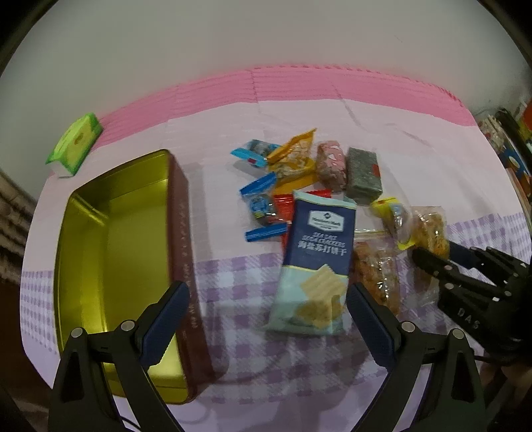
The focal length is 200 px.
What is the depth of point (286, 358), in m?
0.156
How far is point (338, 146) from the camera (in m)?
0.209
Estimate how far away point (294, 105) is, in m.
0.299
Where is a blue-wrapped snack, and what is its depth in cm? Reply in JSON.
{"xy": [309, 300], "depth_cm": 15.9}
